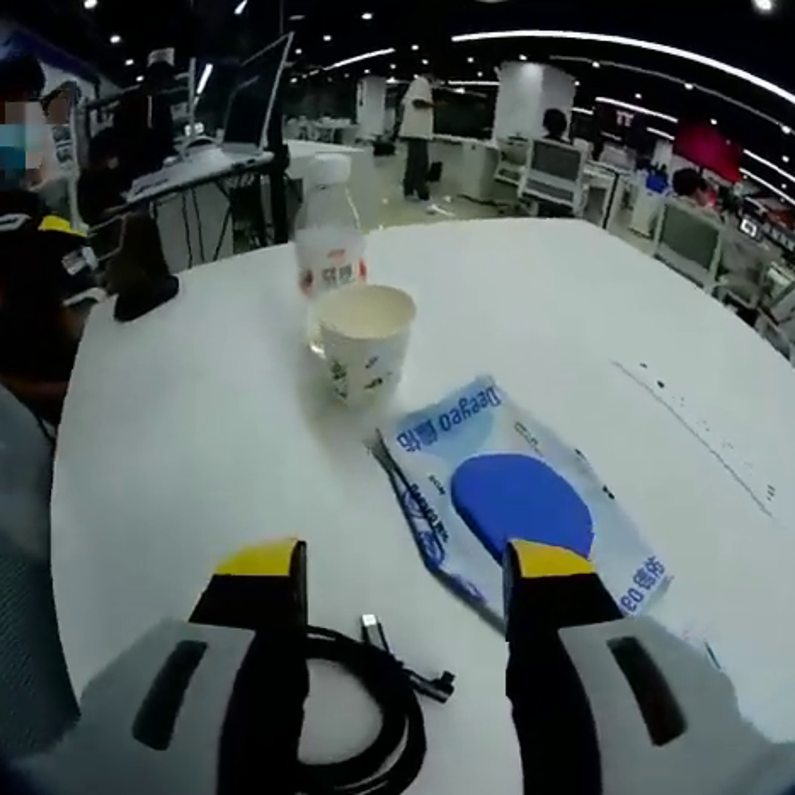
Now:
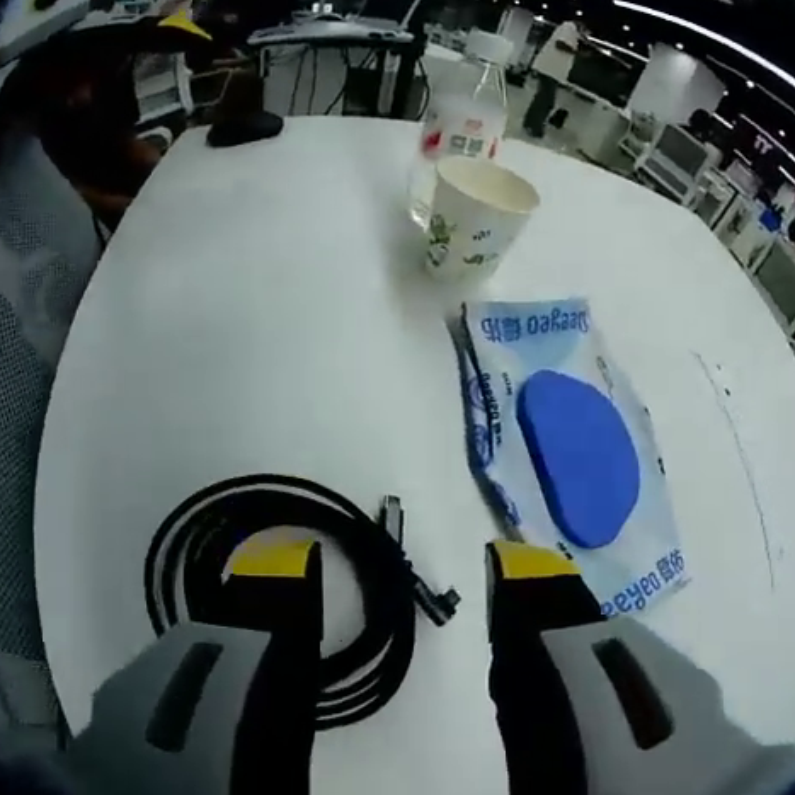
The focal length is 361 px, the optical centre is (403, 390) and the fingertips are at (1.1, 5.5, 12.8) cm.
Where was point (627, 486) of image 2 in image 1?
[579, 526]
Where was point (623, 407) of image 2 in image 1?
[554, 459]
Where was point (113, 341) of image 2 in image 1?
[90, 537]
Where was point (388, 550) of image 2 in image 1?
[381, 659]
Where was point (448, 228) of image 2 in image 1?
[342, 366]
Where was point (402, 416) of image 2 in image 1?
[354, 545]
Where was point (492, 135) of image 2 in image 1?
[357, 257]
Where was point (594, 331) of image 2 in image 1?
[506, 399]
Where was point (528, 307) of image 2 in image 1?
[436, 408]
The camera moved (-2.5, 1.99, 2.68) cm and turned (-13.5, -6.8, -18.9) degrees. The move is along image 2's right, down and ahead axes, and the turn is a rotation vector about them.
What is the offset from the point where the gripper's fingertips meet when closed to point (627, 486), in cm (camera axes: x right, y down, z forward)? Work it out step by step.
Match in image 1: (579, 526)
Lens distortion: too large to triangulate
Depth ≈ 18.4 cm
Right of the camera ≈ 13.7 cm
Down from the camera ≈ 5.8 cm
From the fingertips = (right, down, depth) - fingertips = (13.7, 5.8, 18.4) - (1.1, 5.5, 12.8) = (12.6, 0.3, 5.6) cm
Between the fingers? no
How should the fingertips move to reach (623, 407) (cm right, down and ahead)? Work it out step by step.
Match in image 1: (554, 459)
Lens distortion: too large to triangulate
Depth ≈ 21.4 cm
Right of the camera ≈ 15.1 cm
Down from the camera ≈ 1.2 cm
From the fingertips = (right, down, depth) - fingertips = (15.1, 1.2, 21.4) - (1.1, 5.5, 12.8) = (14.0, -4.3, 8.6) cm
Between the fingers? no
